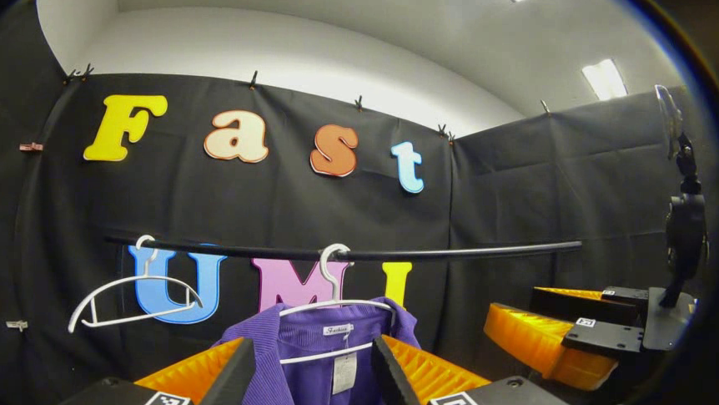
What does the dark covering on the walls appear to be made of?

It appears to be made of fabric.

If I'm looking through this camera, how far away is the spot at pixel (x=278, y=164)? Answer in a sentence.

From the viewpoint of this photo, the spot at pixel (x=278, y=164) is 93.0cm away.

For the log: distance between the black rail at (x=365, y=254) and the spot at pixel (x=298, y=334)? Answer in a sentence.

The vector from the black rail at (x=365, y=254) to the spot at pixel (x=298, y=334) has a length of 16.4cm.

Which one's nearer, the spot at pixel (x=180, y=44) or the spot at pixel (x=298, y=334)? Answer in a sentence.

Comparing the spot at pixel (x=180, y=44) and the spot at pixel (x=298, y=334), the smaller distance from the camera belongs to the spot at pixel (x=298, y=334).

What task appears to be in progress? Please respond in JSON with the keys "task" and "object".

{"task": "handling clothing on a hanging rail", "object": "purple garment on a white hanger"}

What's the camera depth reading for the black rail at (x=365, y=254)? Answer in a sentence.

The black rail at (x=365, y=254) sits 36.8cm from the camera.

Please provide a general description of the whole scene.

A black rail runs across an area lined with dark drapes, with an empty white hanger on the left and a purple garment on another white hanger near the centre. Colourful letters reading "Fast UMI" decorate the backdrop. Orange gripper fingers are visible at the bottom, and another orange-fingered device is at the right.

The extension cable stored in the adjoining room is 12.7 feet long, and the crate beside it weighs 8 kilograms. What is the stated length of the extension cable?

12.7 feet

